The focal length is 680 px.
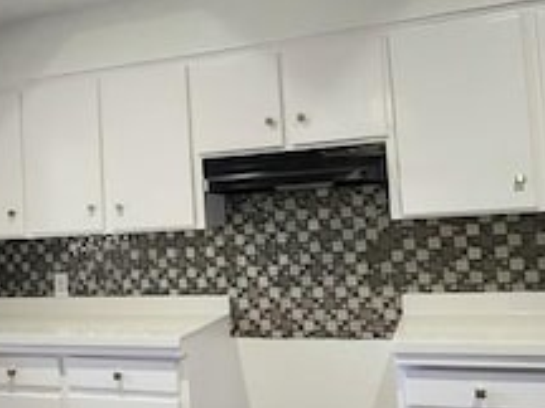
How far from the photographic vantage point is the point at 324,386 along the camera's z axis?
3004 millimetres

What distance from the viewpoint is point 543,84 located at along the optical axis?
2.52m

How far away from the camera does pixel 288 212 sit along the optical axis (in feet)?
10.0

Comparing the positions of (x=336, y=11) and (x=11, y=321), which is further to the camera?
(x=11, y=321)

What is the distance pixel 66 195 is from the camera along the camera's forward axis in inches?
117

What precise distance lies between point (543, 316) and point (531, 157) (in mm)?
648

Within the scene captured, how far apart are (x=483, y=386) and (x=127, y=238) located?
1.70 m

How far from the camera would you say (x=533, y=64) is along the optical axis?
8.30ft

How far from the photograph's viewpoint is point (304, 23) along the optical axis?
272 centimetres

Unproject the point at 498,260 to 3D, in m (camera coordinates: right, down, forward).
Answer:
(0.85, 0.22, 2.83)

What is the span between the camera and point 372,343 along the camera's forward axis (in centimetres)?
296

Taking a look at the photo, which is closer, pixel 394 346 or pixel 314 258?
pixel 394 346

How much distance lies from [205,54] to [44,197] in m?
0.99

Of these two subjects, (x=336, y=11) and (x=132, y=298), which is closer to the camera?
(x=336, y=11)

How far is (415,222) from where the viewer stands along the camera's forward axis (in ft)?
9.55

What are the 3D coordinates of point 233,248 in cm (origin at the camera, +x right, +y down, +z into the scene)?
(-20, 20, 310)

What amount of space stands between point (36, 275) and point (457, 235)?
201 centimetres

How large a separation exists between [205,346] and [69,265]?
97 cm

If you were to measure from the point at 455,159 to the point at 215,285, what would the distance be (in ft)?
3.89

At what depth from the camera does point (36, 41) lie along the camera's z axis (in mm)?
3028

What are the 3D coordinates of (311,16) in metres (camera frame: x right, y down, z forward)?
(0.13, -0.74, 2.72)
